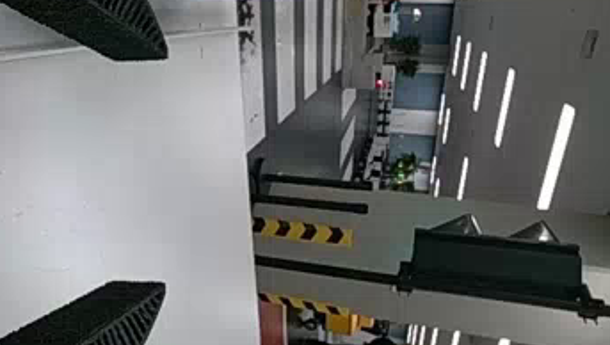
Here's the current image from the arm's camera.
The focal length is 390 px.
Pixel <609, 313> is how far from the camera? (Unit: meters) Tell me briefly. 1.56 m.
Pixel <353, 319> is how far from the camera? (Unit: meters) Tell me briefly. 5.14 m.
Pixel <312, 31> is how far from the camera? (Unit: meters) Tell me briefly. 4.26 m.
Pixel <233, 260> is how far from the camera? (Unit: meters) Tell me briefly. 0.78 m.
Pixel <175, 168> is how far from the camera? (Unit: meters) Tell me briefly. 0.55 m.
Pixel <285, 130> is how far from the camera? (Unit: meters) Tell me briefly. 3.66 m.
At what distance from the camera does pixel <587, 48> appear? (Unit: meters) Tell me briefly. It's 3.45 m away.
